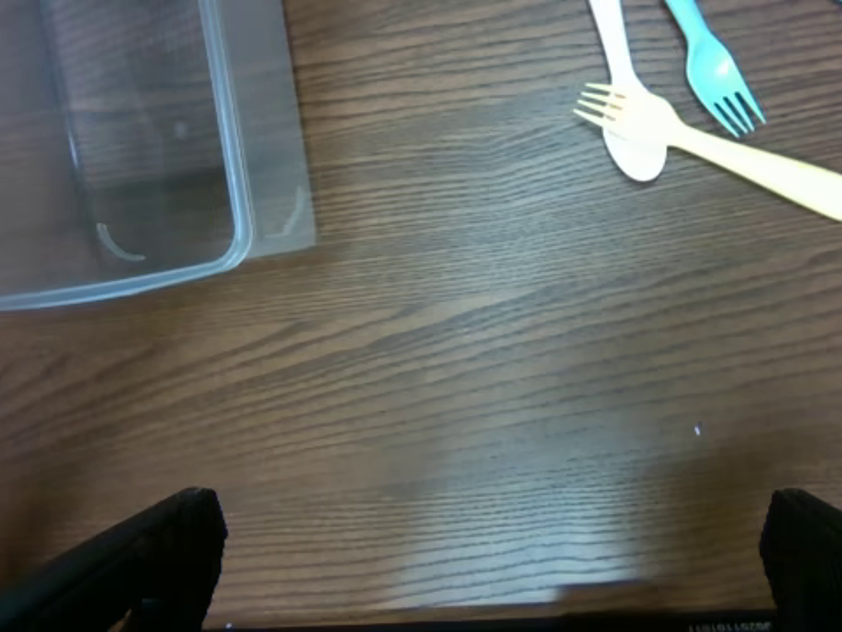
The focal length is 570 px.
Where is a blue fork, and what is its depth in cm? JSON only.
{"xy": [709, 62], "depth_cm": 29.6}
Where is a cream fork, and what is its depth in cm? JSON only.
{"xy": [753, 162], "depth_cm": 29.7}
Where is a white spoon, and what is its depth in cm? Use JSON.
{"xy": [621, 79], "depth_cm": 30.2}
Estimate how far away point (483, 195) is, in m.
0.333
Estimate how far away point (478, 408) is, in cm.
34.7
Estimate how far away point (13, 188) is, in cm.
38.4
